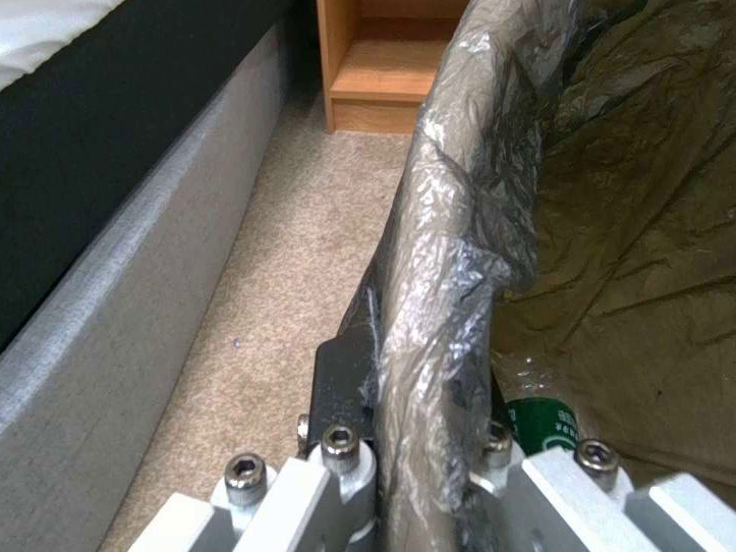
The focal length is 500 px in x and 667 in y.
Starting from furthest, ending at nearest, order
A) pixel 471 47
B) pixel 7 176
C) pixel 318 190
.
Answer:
pixel 318 190 > pixel 7 176 > pixel 471 47

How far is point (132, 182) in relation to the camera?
50.5 cm

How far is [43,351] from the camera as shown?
1.306 feet

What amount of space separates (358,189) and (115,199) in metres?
0.423

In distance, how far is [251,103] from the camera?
771mm

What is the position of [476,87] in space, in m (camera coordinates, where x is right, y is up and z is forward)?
(0.030, 0.039, 0.138)

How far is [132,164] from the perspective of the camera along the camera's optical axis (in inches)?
19.68

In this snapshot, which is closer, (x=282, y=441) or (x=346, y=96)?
(x=282, y=441)

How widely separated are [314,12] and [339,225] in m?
0.461

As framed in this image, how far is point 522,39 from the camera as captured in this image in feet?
0.489

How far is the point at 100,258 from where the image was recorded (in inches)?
18.35

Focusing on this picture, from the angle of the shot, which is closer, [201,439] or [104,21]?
[104,21]

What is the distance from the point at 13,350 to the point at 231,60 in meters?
0.400

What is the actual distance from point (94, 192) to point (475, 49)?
0.421 meters

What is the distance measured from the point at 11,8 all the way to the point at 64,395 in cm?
22.9

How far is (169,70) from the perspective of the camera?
0.533 m

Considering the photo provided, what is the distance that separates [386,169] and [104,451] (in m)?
0.557

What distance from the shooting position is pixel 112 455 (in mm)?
478

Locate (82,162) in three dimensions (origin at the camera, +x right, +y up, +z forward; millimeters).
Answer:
(-253, 76, 432)

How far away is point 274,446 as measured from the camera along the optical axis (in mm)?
540

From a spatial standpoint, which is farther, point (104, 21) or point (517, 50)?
point (104, 21)

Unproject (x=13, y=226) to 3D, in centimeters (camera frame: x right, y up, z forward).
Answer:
(-27.5, 2.9, 37.5)

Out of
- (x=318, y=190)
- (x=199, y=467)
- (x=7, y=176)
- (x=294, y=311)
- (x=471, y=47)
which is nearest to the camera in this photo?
(x=471, y=47)
